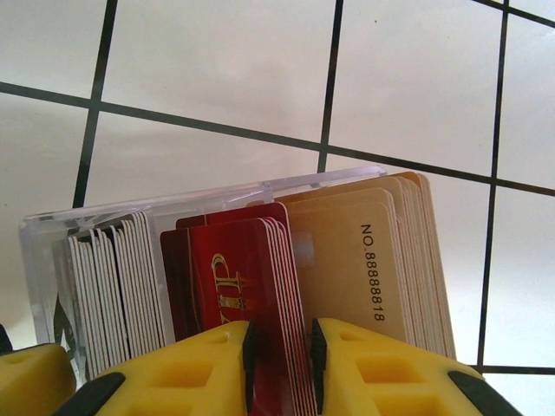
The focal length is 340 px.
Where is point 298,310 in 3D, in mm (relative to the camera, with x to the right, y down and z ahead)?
(5, 25, 86)

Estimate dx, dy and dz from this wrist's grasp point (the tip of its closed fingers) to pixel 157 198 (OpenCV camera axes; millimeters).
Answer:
(-52, -40, 49)

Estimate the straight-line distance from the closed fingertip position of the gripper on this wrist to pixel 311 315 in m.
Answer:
0.010

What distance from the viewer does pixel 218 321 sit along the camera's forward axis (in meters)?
0.096

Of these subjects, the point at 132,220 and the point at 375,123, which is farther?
the point at 375,123

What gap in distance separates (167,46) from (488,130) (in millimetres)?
170

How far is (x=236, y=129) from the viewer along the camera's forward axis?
0.498 feet

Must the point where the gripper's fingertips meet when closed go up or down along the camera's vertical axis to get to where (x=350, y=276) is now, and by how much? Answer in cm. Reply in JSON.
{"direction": "up", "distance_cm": 1.7}

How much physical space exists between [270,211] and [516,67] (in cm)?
19.0

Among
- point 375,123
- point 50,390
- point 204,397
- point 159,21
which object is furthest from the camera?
point 375,123

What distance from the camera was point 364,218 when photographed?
0.089m

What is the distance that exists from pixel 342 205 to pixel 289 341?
1.48 inches

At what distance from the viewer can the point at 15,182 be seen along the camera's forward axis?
0.130 m

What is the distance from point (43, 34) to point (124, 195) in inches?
2.78

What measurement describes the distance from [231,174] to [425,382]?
112mm

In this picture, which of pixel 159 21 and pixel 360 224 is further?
pixel 159 21

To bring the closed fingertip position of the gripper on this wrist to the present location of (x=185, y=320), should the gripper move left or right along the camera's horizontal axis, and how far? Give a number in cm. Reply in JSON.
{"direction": "left", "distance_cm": 2.9}

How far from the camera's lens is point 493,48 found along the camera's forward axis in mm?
189

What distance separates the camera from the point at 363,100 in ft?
0.551

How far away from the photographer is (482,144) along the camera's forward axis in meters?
0.185

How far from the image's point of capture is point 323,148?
16.2 cm

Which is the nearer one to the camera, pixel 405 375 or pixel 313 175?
pixel 405 375

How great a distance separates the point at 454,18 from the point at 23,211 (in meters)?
0.226

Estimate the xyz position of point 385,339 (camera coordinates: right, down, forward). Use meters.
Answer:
(0.024, 0.028, 0.076)

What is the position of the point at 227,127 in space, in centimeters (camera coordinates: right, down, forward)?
(-2.2, -3.7, 15.1)

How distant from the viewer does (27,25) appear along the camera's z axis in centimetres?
13.3

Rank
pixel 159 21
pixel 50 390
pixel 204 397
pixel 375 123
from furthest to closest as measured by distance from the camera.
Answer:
pixel 375 123, pixel 159 21, pixel 50 390, pixel 204 397
